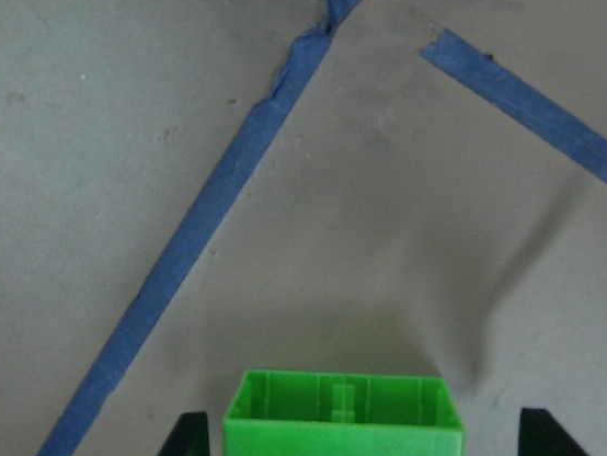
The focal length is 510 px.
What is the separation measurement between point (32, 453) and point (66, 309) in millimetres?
53

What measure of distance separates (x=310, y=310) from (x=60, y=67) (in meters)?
0.104

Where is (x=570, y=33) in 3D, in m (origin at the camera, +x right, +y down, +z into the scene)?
(0.075, -0.055, 0.141)

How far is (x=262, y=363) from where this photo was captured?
6.37 inches

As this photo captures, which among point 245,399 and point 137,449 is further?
point 137,449

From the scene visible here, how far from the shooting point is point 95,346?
165 millimetres

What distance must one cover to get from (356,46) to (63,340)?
0.129 meters

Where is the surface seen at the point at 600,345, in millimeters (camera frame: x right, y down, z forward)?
(91, 36, 152)

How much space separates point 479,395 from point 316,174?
0.086 m

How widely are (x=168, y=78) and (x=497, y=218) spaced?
10.6 centimetres

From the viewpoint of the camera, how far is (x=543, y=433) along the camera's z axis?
12.6 centimetres

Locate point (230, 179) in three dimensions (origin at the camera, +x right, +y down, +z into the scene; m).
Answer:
(-0.022, -0.015, 0.154)

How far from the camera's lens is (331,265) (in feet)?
0.511

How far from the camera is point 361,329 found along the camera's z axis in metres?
0.158

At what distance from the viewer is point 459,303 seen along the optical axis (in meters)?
0.154

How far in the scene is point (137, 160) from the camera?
156mm

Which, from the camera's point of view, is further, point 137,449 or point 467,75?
point 137,449

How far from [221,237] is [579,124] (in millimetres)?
110

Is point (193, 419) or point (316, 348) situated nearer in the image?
point (193, 419)

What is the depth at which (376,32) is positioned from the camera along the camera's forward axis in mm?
145

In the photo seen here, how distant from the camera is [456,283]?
153 millimetres
